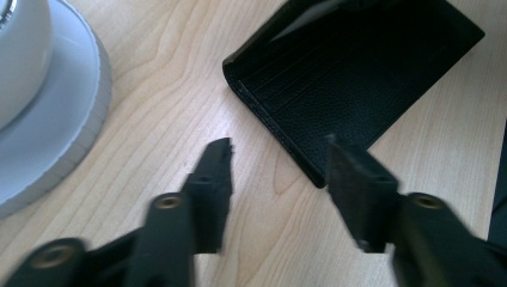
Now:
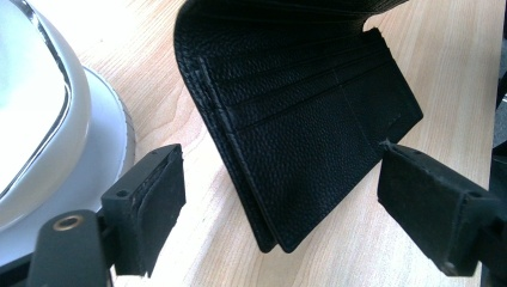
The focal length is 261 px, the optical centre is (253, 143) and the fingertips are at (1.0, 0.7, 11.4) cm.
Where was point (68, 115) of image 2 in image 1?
[12, 20]
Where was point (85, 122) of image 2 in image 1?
[43, 47]
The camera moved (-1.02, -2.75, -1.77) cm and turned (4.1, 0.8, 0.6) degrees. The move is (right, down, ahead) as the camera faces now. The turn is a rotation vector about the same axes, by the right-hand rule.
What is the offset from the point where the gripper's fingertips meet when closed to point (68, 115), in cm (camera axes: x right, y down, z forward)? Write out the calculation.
Match in image 1: (12, 20)
Lens distortion: small
Without the rotation = (12, 20) rotated by (-4.1, -0.8, -0.6) degrees = (11, 43)
Shift in y = 43 − 115 = -72 px
Pixels from centre = 43 − 143 = -100 px
Depth = (focal length × move down − pixels from centre × move ahead) ÷ shift = (261 × (-2.75) − (-100) × (-1.77)) ÷ (-72) = (-717.75 − 177) ÷ (-72) = -894.75 ÷ (-72) = 12.4 cm
Right of the camera = (x − centre x) × depth ÷ focal length = (68 − 253) × 12.4 ÷ 261 = -8.8 cm
Down from the camera = (y − centre y) × depth ÷ focal length = (115 − 143) × 12.4 ÷ 261 = -1.3 cm
Offset = (right, down, depth) − fingertips = (-8.8, -1.3, 12.4) − (1.0, 0.7, 11.4) = (-9.8, -2.0, 1.0) cm
If I closed now, would that point be between the fingertips? no
